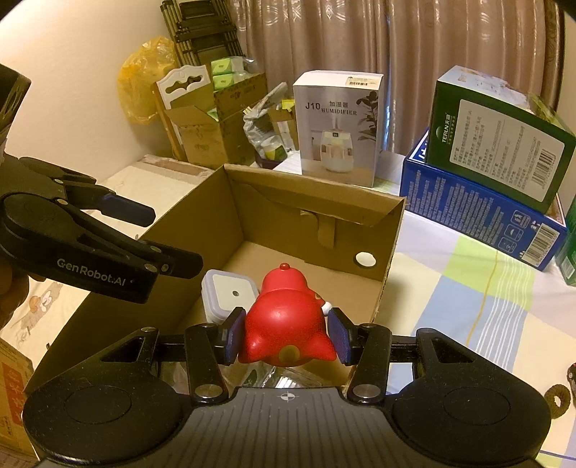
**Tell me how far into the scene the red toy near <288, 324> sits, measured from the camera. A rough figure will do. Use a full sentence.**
The red toy near <288, 324> lies at roughly 12cm from the camera.

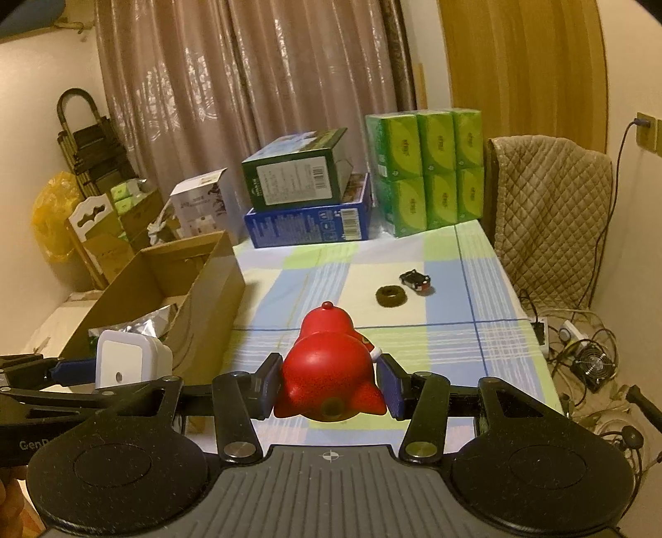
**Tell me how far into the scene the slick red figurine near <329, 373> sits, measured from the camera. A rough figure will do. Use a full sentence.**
The slick red figurine near <329, 373> lies at roughly 12cm from the camera.

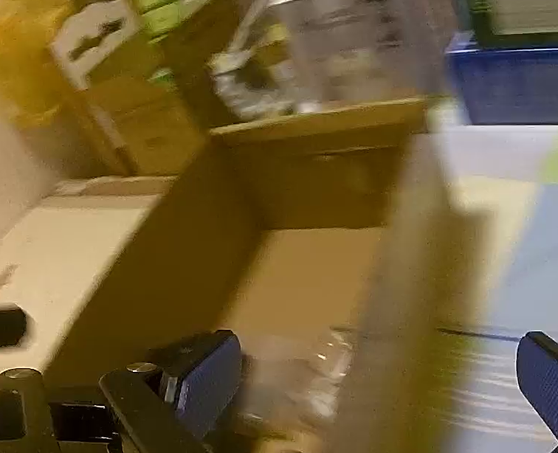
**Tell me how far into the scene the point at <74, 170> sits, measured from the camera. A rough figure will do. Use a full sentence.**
The point at <74, 170> lies at roughly 179cm from the camera.

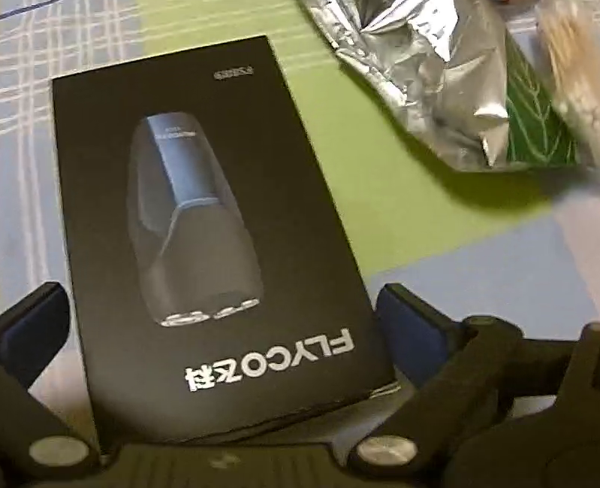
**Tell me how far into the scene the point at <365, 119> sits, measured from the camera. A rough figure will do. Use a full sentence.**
The point at <365, 119> lies at roughly 23cm from the camera.

